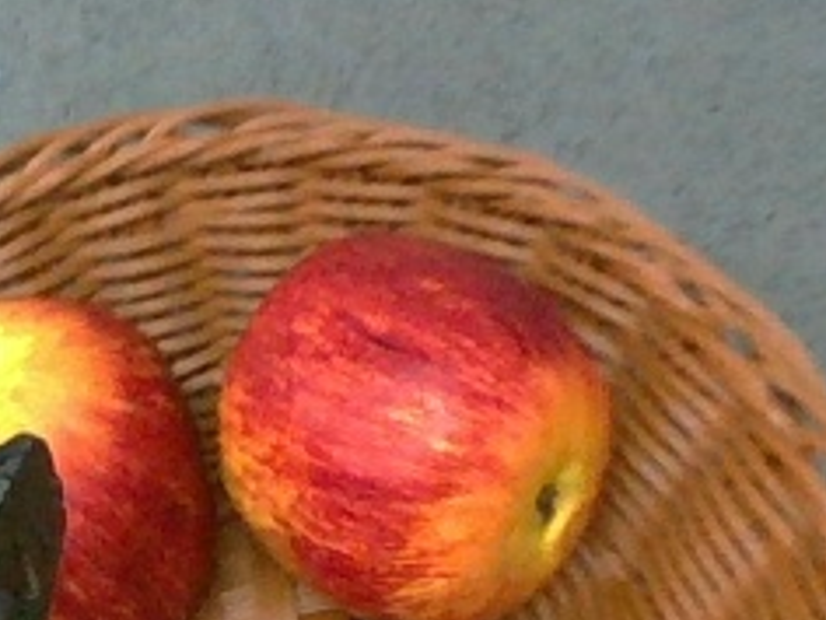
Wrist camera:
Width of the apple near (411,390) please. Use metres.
0.071 metres
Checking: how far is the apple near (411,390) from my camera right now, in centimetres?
24.4 centimetres
